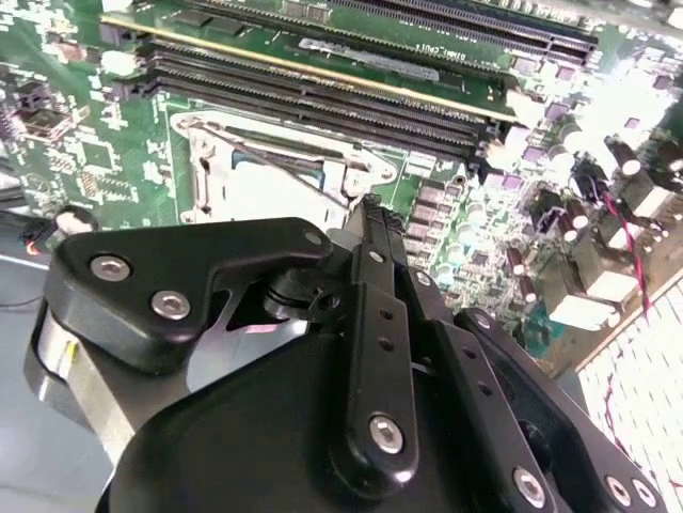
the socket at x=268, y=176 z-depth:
19 cm.
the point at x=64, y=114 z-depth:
19 cm.
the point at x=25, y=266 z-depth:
26 cm.
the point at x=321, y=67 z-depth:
13 cm.
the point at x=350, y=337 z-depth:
8 cm.
